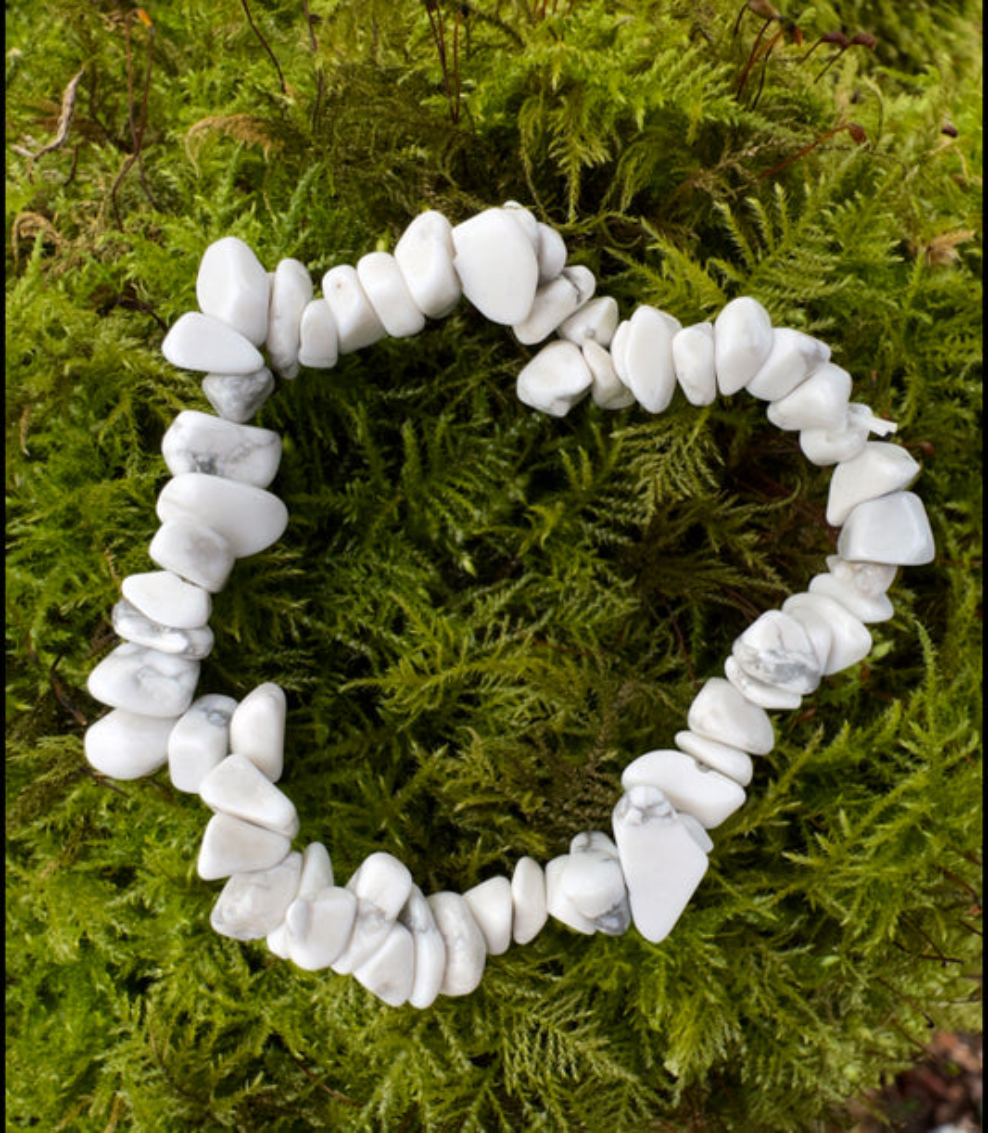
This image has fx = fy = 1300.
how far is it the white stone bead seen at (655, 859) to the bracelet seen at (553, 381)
About 0.045 m
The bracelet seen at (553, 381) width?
About 0.074 m
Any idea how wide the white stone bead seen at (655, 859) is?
About 0.008 m
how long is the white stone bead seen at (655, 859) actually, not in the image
About 0.014 m
